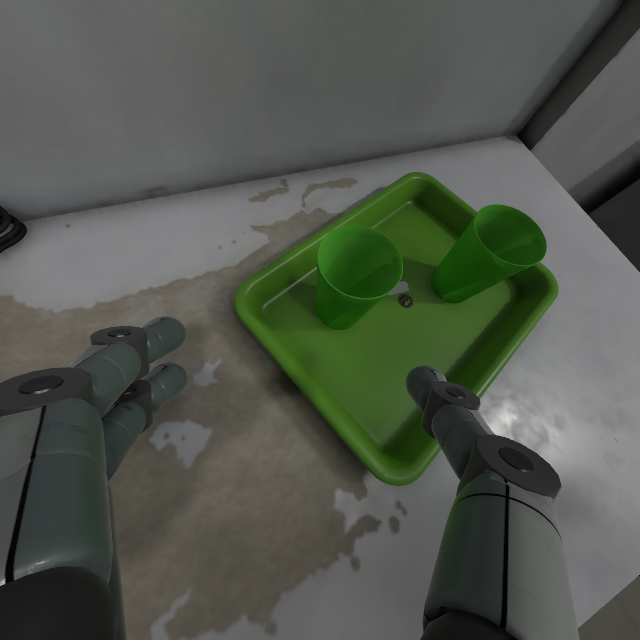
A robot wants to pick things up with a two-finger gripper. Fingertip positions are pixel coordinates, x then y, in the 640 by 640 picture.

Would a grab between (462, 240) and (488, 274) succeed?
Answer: No

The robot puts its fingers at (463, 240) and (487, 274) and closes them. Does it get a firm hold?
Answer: No

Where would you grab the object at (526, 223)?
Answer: [[458, 224], [521, 281]]

